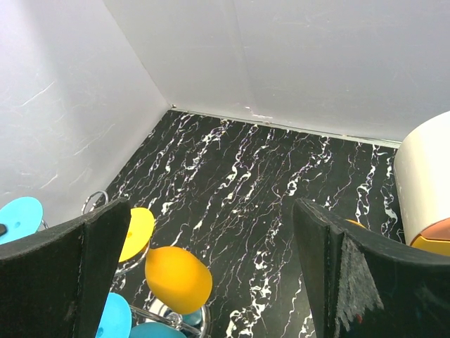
The lateral offset of the white cylinder from the gripper fingertips is 30 cm to the right.
The scene depth at the white cylinder is 40 cm.
